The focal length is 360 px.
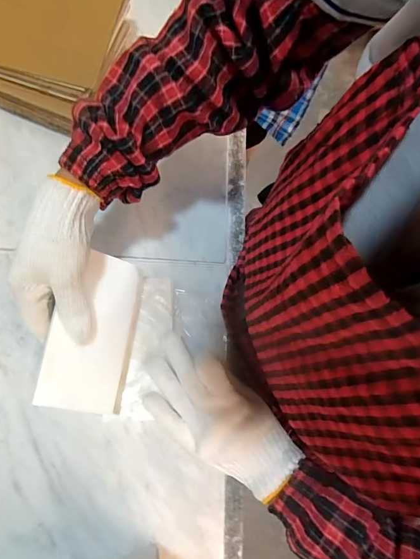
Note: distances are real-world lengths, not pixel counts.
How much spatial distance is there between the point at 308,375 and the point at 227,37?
0.24m

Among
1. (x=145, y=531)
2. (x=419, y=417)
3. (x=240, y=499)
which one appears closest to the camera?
(x=419, y=417)

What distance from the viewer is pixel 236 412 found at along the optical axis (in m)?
0.33

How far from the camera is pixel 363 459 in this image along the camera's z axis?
0.699 ft

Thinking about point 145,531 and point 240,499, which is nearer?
point 145,531

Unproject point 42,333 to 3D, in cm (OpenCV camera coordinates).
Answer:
(-15.4, 5.0, 30.2)

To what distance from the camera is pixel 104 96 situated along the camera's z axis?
10.81 inches

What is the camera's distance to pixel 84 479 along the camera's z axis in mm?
341

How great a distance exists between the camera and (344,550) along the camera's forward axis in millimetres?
274

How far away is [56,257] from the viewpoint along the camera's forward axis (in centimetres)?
27.2

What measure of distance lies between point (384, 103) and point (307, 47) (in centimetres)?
11.2

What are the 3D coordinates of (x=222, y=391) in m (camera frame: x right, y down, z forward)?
(0.008, 0.108, 0.334)

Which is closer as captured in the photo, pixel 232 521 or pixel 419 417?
pixel 419 417

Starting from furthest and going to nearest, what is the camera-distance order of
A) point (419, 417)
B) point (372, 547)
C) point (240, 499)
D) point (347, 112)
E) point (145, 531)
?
point (240, 499) → point (145, 531) → point (372, 547) → point (347, 112) → point (419, 417)

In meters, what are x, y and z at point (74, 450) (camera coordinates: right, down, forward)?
(-0.146, 0.183, 0.349)

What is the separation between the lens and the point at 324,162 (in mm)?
224

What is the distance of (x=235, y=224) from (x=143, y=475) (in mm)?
305

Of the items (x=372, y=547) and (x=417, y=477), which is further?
(x=372, y=547)

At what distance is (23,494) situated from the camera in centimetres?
32.5

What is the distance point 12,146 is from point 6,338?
239 millimetres

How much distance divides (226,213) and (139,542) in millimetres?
376

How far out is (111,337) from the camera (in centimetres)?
33.1

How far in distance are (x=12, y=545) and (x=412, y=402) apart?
378mm
